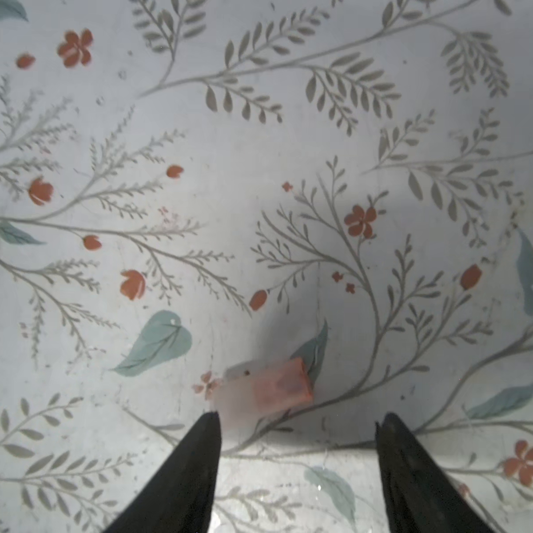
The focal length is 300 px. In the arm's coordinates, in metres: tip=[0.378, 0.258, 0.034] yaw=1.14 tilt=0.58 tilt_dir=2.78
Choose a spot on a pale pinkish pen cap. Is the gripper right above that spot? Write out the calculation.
Pale pinkish pen cap: pixel (276, 389)
Going straight down, the gripper lands at: (307, 408)
Gap right in the picture ≈ -0.013 m
Gap up in the picture ≈ 0.006 m
Picture right, in the arm's axes = (cos(yaw), sin(yaw)) = (cos(1.14), sin(1.14)) = (0.418, 0.909)
Picture up, in the arm's axes = (-sin(yaw), cos(yaw)) = (-0.909, 0.418)
Move = gap right × picture right + gap up × picture up = -0.013 × (0.418, 0.909) + 0.006 × (-0.909, 0.418) = (-0.011, -0.009) m
New position = tip + move = (0.378, 0.258) + (-0.011, -0.009) = (0.367, 0.249) m
Distance to move = √((-0.011)² + (-0.009)²) = 0.014 m
Lined up (within 0.02 m)? 0.014 < 0.02, so yes
